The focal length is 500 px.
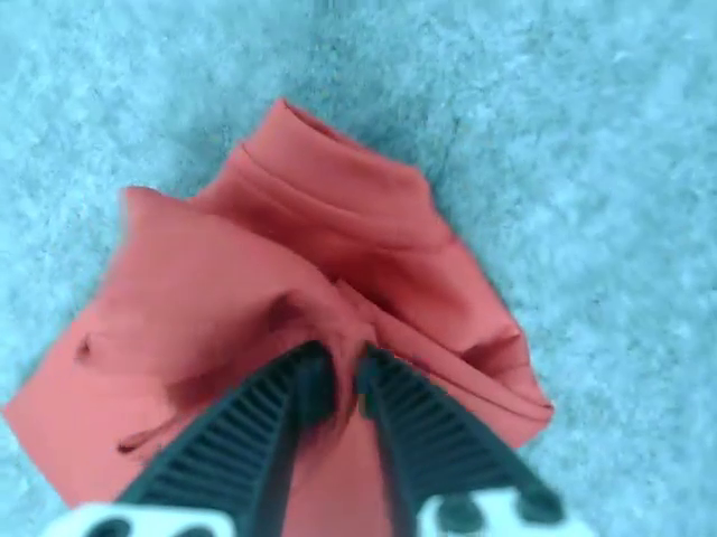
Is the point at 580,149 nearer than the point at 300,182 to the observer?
No

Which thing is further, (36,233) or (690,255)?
(36,233)

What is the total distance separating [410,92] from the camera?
16.9cm

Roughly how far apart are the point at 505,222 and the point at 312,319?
0.07 metres

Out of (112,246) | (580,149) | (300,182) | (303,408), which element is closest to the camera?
(303,408)

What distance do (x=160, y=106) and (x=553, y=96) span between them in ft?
0.44

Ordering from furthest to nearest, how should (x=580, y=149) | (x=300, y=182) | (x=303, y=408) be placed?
1. (x=580, y=149)
2. (x=300, y=182)
3. (x=303, y=408)

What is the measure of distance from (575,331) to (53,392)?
16.7 cm

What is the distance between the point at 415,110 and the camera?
0.17 meters

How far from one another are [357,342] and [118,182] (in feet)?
0.36

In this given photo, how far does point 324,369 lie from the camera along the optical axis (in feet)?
0.41

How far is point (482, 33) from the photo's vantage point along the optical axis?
165mm

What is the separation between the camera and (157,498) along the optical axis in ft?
0.26

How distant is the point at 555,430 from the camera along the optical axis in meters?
0.17

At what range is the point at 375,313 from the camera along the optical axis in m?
0.14

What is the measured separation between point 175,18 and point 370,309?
0.12 meters

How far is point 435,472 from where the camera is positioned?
86 mm

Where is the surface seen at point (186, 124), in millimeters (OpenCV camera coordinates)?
(-60, -51, 178)

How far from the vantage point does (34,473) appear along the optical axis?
0.19 metres

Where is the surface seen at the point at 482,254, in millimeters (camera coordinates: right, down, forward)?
(42, -5, 170)

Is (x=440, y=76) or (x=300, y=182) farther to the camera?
(x=440, y=76)

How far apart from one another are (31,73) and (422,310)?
16.4cm

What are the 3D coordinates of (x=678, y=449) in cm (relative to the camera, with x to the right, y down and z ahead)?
(10.8, 6.1, 17.1)
